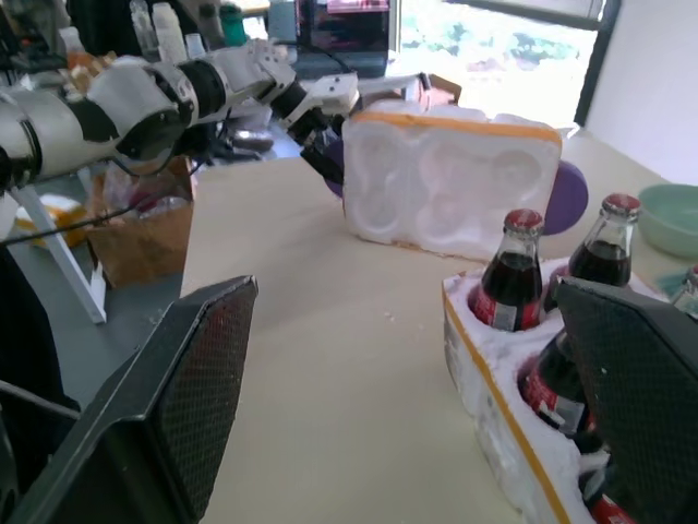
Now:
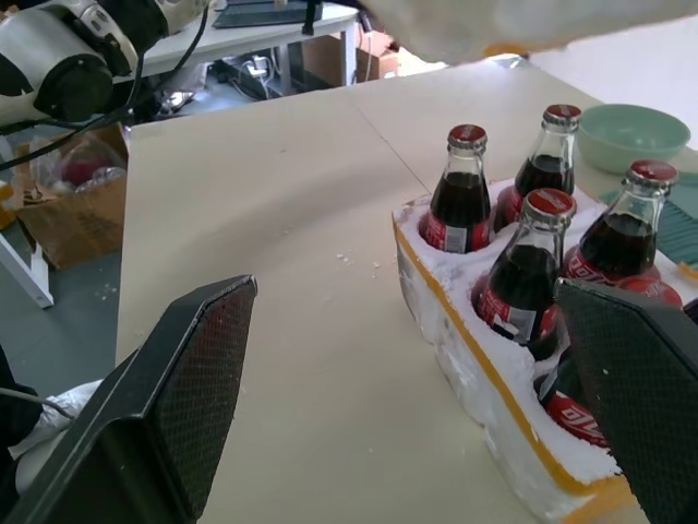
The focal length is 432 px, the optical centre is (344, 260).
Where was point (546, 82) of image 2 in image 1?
[606, 154]
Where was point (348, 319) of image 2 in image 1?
[389, 380]
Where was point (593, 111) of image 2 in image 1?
[655, 190]
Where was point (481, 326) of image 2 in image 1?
[526, 411]
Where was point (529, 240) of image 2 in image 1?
hidden
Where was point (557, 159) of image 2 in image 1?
[614, 247]
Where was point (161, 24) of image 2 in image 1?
moved
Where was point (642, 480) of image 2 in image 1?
on the gripper
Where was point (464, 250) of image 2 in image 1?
[512, 328]
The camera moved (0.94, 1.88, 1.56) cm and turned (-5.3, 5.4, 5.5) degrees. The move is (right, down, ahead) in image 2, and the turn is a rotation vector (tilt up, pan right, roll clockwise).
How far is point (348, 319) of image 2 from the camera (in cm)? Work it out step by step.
Match in image 1: (389, 380)
Lens distortion: small
With the camera's turn undone = (389, 380) rotated by (5.3, -5.4, -5.5) degrees = (357, 335)
Disparity in y = 335 - 319 = 16 px
Pixels from centre = 335 - 260 = 75 px
Depth = (focal length * move down - pixels from centre * move ahead) / disparity = (432 * 1.88 - 75 * 1.56) / 16 = (812.16 - 117) / 16 = 695.16 / 16 = 43.4 cm
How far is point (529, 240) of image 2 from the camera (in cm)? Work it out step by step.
Match in image 1: hidden, so can't triangulate
Depth by eye ≈ 26.0 cm
